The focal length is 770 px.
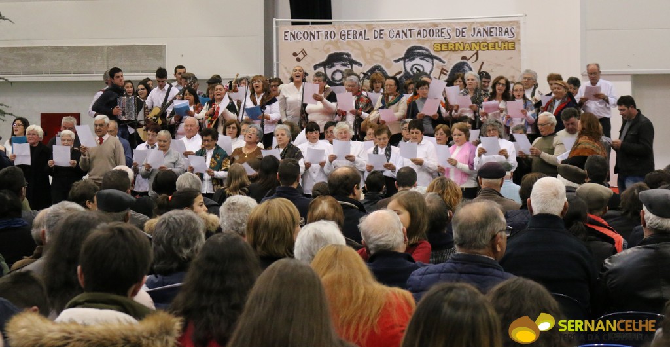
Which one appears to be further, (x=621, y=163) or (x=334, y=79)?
(x=334, y=79)

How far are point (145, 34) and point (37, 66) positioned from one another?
2.27 meters

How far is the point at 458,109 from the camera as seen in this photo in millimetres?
9938

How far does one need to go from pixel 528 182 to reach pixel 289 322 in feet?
13.0

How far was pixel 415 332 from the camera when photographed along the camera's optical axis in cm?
193

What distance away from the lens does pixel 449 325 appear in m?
1.88

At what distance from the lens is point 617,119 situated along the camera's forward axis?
493 inches

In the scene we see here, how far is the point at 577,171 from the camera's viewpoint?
20.8 feet

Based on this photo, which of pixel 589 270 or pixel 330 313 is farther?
pixel 589 270

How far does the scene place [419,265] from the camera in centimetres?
368

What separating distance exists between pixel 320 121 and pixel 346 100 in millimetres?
602

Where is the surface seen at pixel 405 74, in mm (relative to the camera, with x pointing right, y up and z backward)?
(1147, 1606, -12555)

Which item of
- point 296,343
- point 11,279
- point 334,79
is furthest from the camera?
point 334,79

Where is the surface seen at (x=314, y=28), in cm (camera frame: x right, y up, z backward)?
(-34, 239, -1272)

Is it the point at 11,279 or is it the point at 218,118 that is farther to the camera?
the point at 218,118

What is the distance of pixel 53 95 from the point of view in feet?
50.3

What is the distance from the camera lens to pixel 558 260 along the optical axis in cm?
380

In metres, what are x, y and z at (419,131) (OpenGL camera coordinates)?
(0.98, 0.48, -8.93)

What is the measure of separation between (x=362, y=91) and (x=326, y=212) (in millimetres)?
6100

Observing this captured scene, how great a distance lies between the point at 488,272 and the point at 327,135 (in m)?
6.28

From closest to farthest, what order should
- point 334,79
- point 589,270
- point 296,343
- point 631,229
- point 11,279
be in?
point 296,343, point 11,279, point 589,270, point 631,229, point 334,79

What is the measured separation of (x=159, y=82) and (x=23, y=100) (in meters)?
5.27

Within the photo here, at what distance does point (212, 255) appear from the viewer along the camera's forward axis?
2818mm
